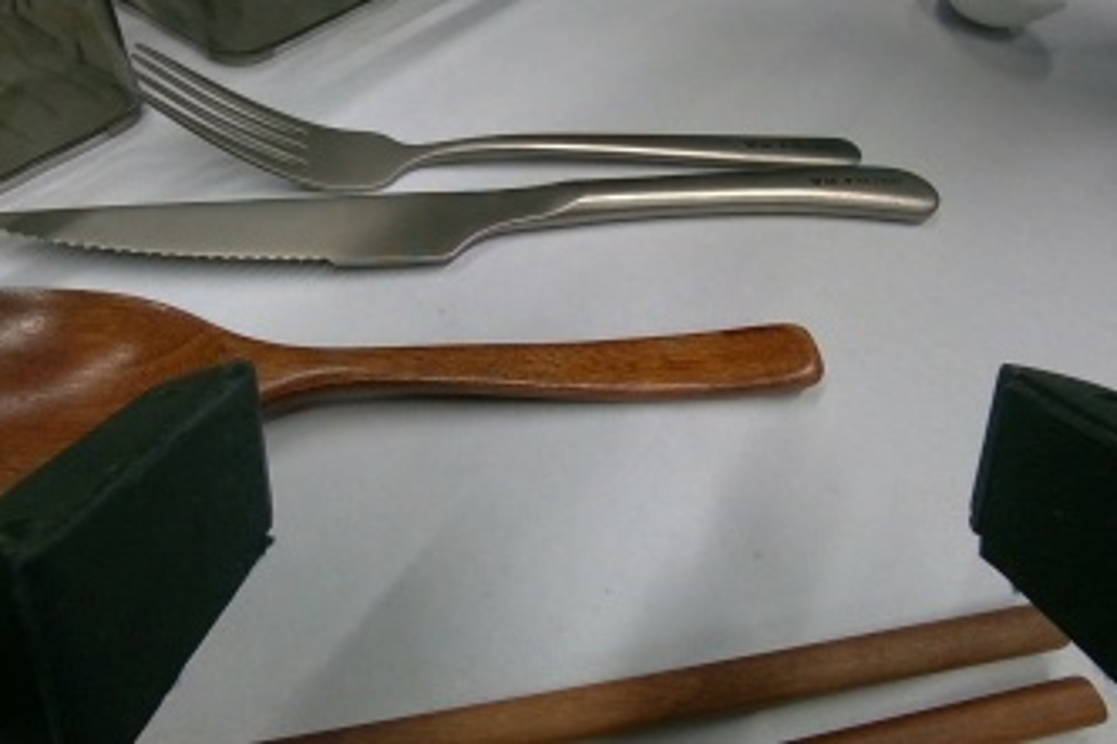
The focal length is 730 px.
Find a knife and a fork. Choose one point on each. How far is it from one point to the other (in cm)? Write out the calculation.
Knife: at (365, 230), depth ≈ 16.4 cm
Fork: at (334, 159), depth ≈ 18.0 cm
Offset across the image ≈ 2.3 cm
Depth offset = 18.0 − 16.4 = 1.6 cm
Distance = √(offset across the image² + depth offset²) = √(2.3² + 1.6²) = 2.8 cm
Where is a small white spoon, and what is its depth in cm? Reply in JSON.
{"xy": [997, 1], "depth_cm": 26.7}
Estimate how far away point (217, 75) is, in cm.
19.8
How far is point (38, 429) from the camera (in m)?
0.12
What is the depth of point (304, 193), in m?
0.17
